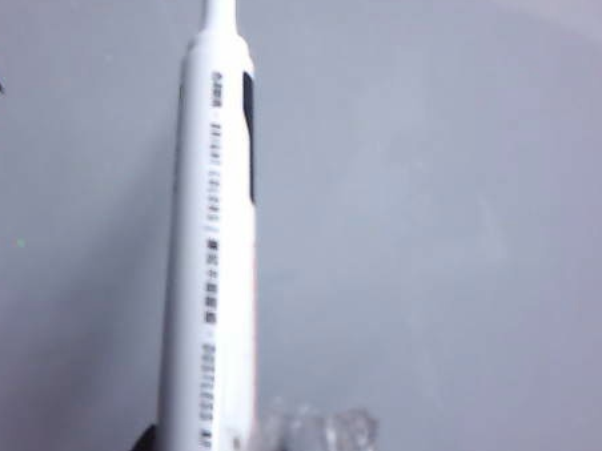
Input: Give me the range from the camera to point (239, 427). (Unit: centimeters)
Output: Around 9.0 cm
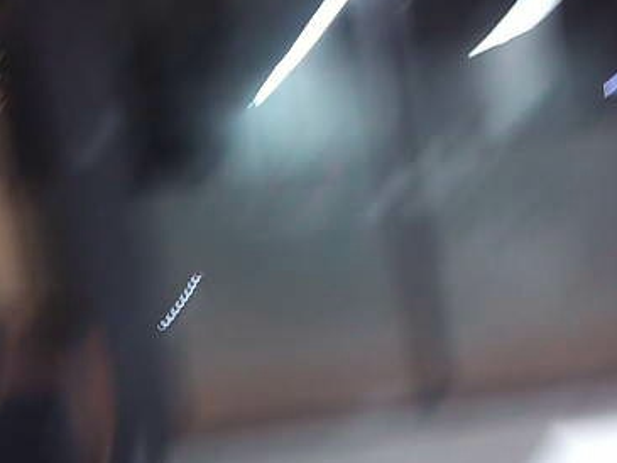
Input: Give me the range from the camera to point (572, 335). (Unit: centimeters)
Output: Around 296.1 cm
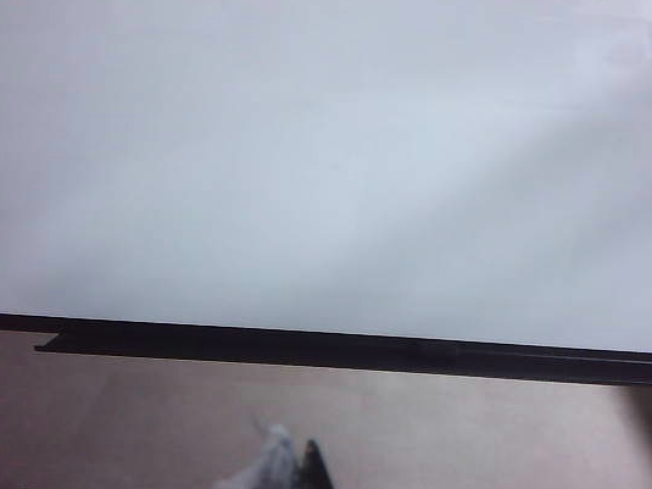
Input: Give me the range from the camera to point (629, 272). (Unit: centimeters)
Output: Around 41.8 cm
